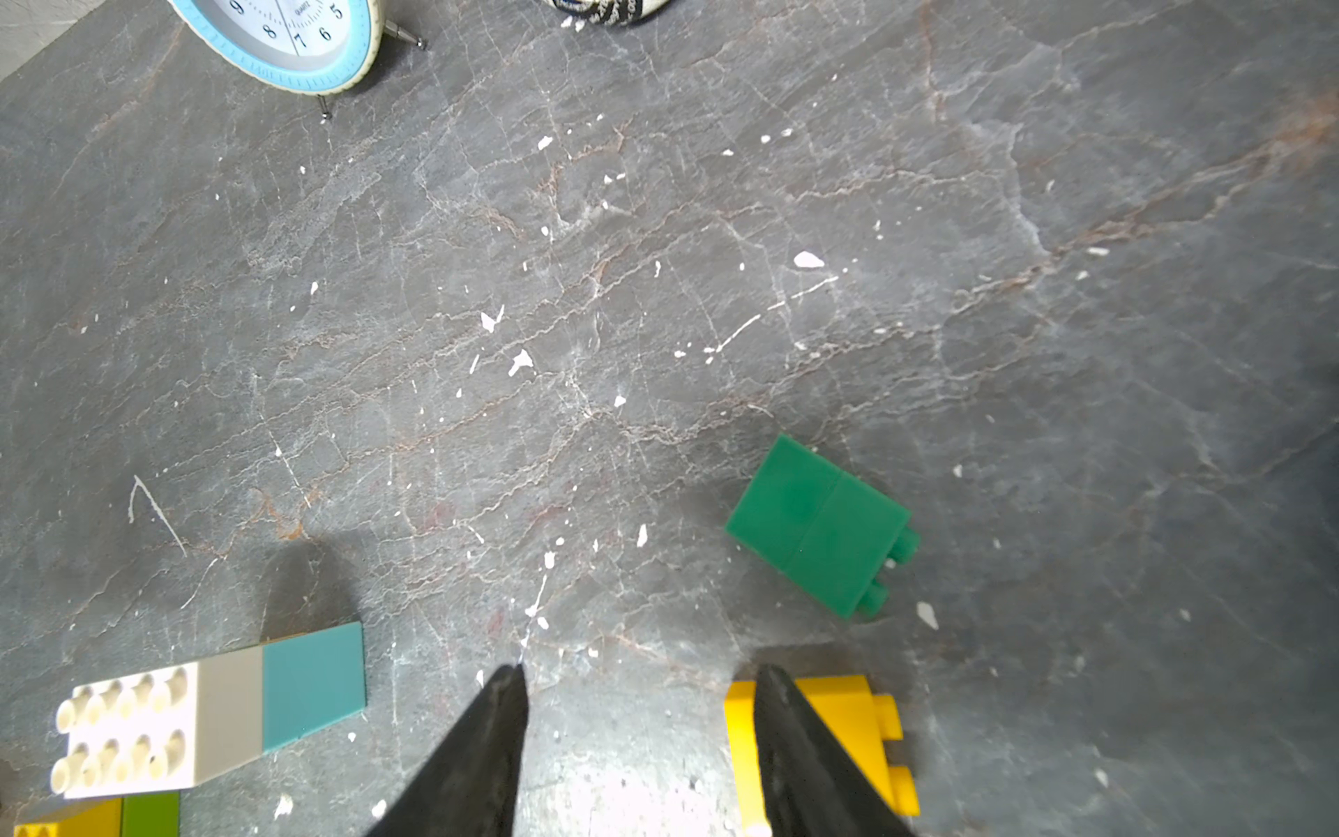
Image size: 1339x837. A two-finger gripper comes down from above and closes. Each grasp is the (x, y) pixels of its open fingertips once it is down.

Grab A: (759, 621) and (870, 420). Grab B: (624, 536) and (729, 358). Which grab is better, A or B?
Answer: A

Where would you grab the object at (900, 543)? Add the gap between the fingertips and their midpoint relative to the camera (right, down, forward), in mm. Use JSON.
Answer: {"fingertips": [[772, 608], [870, 442]], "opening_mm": 54, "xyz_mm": [52, 29, 138]}

